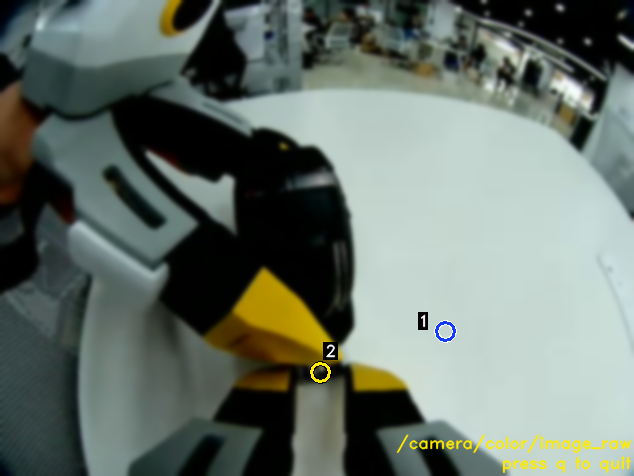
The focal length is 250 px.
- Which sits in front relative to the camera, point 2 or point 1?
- Point 2 is nearer.
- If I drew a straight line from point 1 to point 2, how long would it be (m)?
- It's about 0.086 m.
